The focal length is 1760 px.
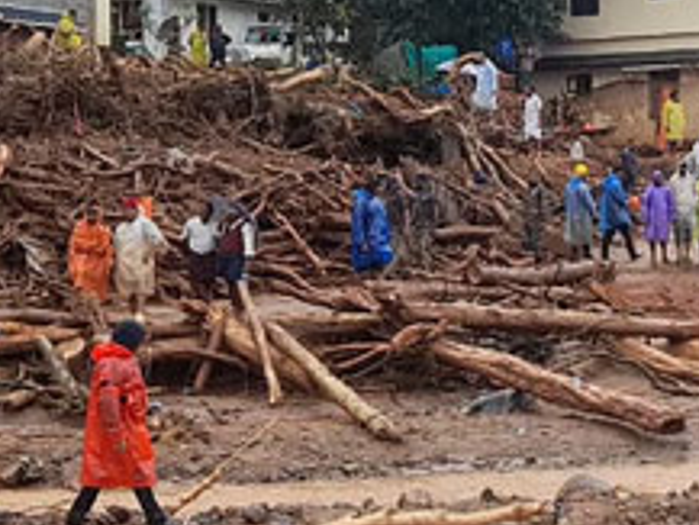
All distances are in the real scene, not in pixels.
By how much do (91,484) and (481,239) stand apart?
14.1 meters

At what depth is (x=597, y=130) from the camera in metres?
34.7

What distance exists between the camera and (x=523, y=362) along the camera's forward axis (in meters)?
17.4

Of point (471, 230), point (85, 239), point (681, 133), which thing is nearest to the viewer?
point (85, 239)

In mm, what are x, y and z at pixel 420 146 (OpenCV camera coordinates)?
(1120, -1823, 27639)

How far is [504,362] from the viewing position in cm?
1736

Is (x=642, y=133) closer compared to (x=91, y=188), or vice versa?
(x=91, y=188)

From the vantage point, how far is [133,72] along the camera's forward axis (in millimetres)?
25982

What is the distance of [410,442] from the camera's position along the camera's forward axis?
15807 millimetres

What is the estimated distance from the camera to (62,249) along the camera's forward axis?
68.8 feet

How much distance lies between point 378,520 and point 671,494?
3957 millimetres

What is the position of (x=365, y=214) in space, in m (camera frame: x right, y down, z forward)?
(0.20, -0.58, 20.99)

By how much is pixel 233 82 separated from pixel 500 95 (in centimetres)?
822

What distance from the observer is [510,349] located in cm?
1858

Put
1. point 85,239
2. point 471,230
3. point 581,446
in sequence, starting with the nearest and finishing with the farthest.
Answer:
1. point 581,446
2. point 85,239
3. point 471,230

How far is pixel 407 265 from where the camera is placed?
886 inches

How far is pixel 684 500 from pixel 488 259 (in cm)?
1131

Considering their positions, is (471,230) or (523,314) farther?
(471,230)

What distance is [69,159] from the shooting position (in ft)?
76.0

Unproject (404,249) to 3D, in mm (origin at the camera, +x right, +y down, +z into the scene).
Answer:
(716, -167, 22795)

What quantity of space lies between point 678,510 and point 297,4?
29.0m

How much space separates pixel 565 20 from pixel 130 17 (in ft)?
33.6
